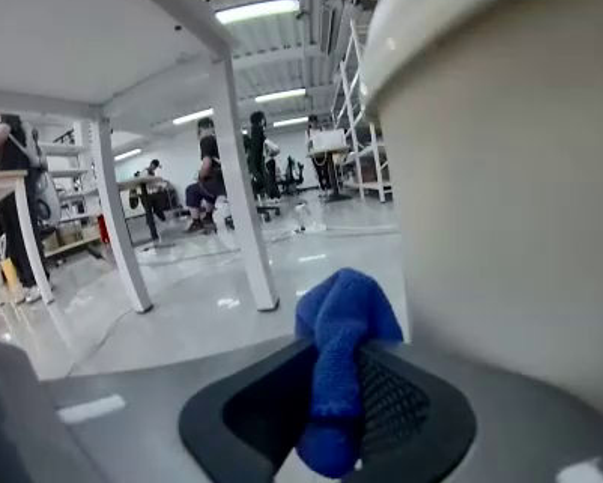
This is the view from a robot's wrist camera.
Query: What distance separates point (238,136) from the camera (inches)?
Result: 20.4 in
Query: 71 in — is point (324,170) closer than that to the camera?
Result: no
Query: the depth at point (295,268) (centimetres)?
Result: 89.4 cm
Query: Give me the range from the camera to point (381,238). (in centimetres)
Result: 105.0 cm
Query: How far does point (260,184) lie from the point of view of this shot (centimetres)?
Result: 232.0 cm
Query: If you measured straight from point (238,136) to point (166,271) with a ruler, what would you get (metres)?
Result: 0.957 m
